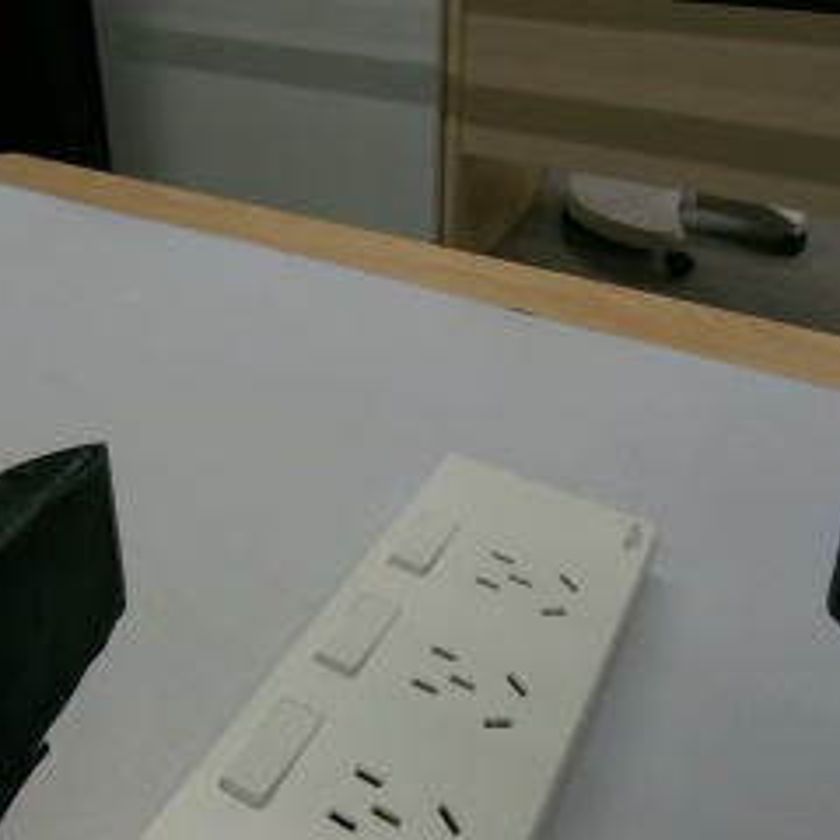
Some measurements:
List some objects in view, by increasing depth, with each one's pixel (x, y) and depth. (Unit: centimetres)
1. white power strip: [449, 684]; 22.0 cm
2. white chair base: [649, 218]; 179.0 cm

